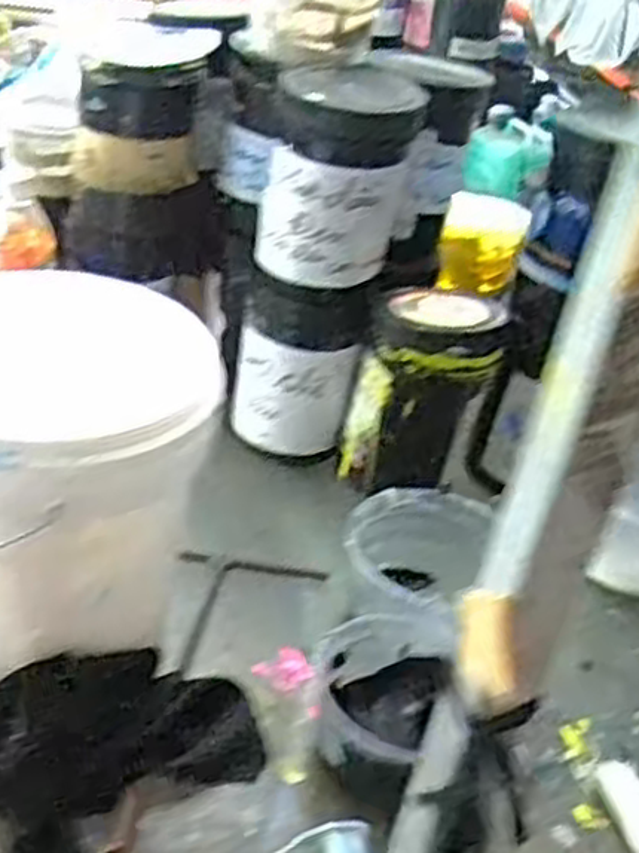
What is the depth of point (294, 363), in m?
0.883
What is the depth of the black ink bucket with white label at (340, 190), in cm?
84.1
